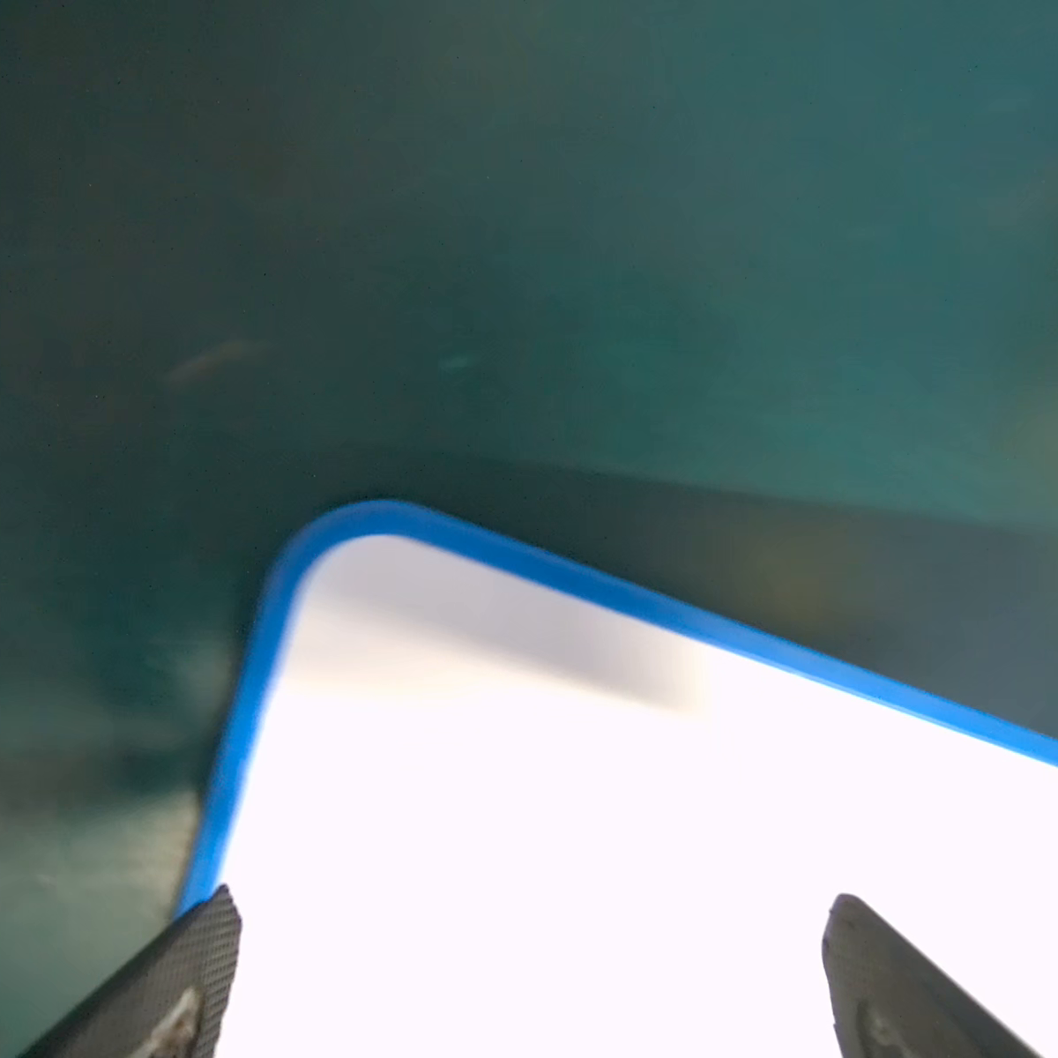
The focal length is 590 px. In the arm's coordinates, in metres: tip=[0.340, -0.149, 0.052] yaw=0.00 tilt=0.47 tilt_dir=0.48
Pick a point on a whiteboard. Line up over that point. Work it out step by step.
Whiteboard: pixel (557, 799)
Spot straight below the gripper: (458, 774)
Error right in the picture ≈ 0.022 m
Error up in the picture ≈ -0.011 m
Picture right, in the arm's axes = (cos(yaw), sin(yaw)) = (cos(0.00), sin(0.00)) = (1.000, 0.000)
Picture up, in the arm's axes = (-sin(yaw), cos(yaw)) = (0.000, 1.000)
Move = error right * picture right + error up * picture up = 0.022 * (1.000, 0.000) + (-0.011) * (0.000, 1.000) = (0.022, -0.011) m
New position = tip + move = (0.340, -0.149) + (0.022, -0.011) = (0.362, -0.160) m
Length of the move = sqrt(0.022^2 + (-0.011)^2) = 0.025 m
Lined up to begin with (within 0.02 m)? 0.025 >= 0.02, so no
